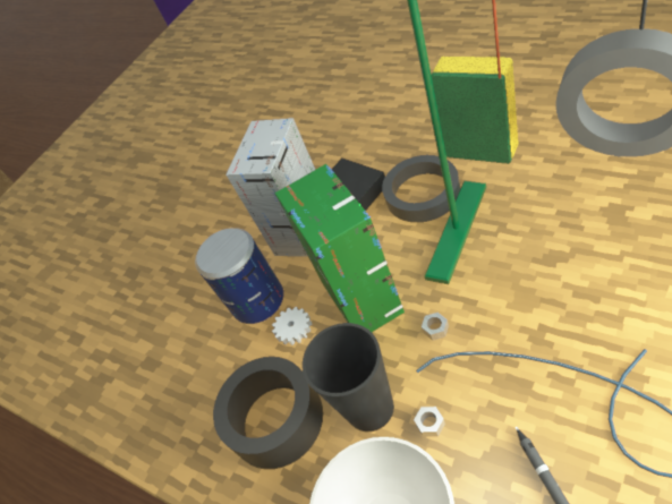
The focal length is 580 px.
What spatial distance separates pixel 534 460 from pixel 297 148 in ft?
1.443

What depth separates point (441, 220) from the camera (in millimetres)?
754

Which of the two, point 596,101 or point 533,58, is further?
point 533,58

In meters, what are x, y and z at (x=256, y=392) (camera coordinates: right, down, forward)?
(-0.090, 0.160, 0.658)

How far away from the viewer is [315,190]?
0.597 m

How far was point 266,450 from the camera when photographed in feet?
1.878

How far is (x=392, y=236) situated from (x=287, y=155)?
175 mm

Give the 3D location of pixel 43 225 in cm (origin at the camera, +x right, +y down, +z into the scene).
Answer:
(-50.2, -4.5, 99.7)

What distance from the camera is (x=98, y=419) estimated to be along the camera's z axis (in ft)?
2.340

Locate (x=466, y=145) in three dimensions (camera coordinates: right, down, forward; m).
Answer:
(0.137, -0.112, 0.607)

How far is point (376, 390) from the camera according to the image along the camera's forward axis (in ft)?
1.760

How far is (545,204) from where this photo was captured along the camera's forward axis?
72.1 centimetres

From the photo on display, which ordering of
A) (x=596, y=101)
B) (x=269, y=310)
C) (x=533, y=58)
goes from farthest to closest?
1. (x=533, y=58)
2. (x=596, y=101)
3. (x=269, y=310)

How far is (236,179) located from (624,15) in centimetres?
67.2

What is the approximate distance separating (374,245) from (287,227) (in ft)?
0.609

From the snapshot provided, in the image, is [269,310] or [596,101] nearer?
[269,310]

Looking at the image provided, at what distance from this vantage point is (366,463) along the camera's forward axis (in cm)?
56.1

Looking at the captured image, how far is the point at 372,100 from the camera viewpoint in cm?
95.3

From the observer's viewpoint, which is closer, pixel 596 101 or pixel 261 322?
pixel 261 322

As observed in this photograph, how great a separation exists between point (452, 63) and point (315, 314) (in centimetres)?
33.4

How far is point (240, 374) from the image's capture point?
63.6 cm

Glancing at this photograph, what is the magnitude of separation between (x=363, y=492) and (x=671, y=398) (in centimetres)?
30.5

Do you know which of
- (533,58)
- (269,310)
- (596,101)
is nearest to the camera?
(269,310)
